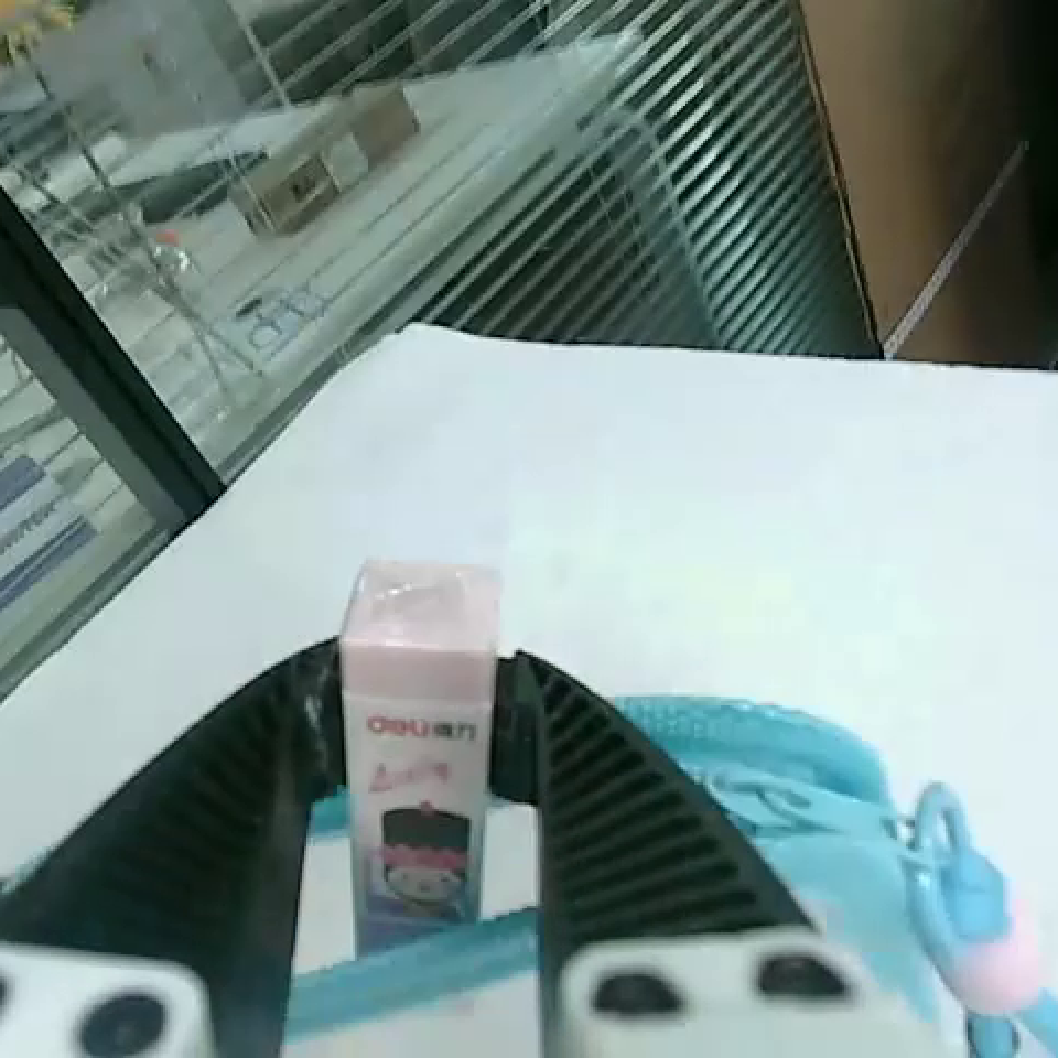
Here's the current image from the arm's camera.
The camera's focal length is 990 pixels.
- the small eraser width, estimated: 1.9 cm
